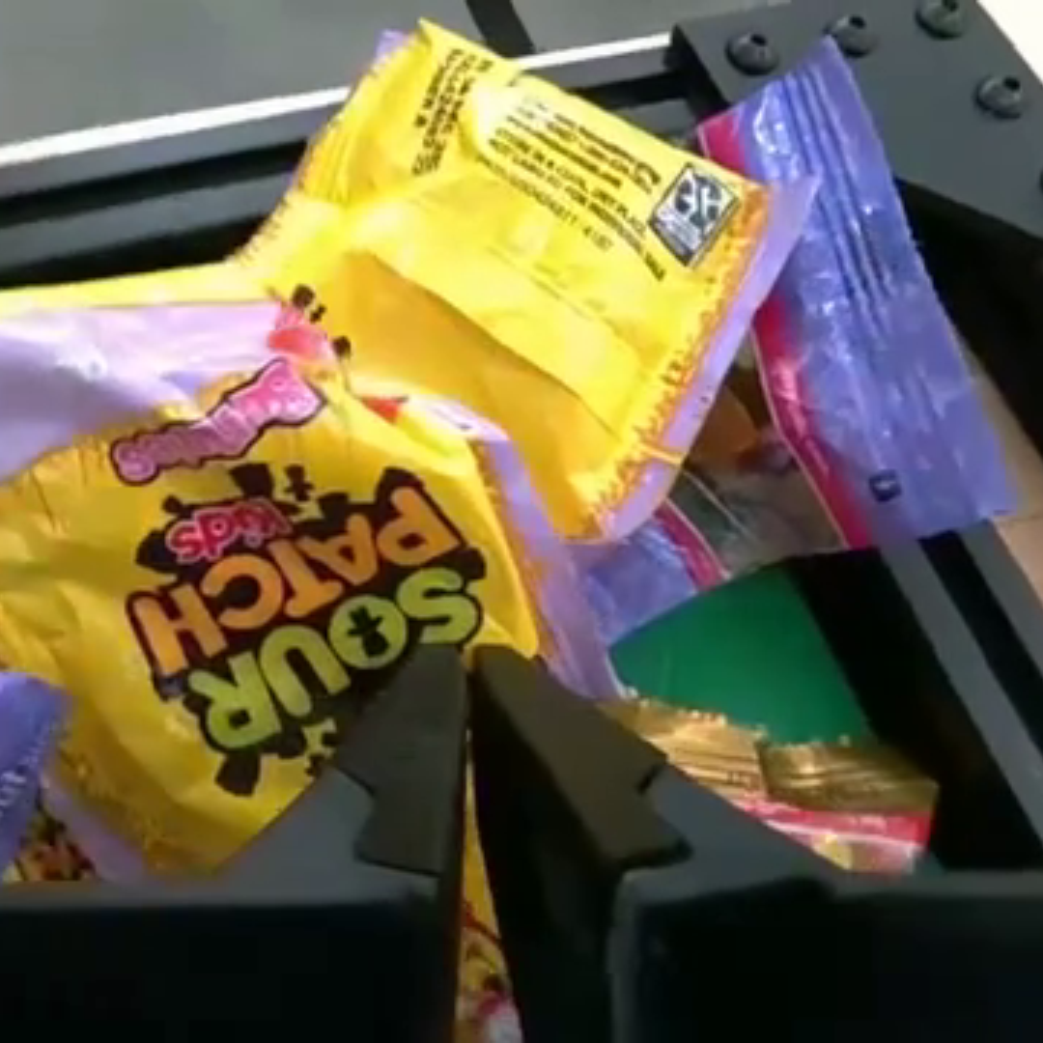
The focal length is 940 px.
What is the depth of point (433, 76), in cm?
13.7
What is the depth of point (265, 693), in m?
0.106
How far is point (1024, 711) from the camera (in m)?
0.128
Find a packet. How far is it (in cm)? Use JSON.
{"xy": [531, 259], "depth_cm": 12.9}
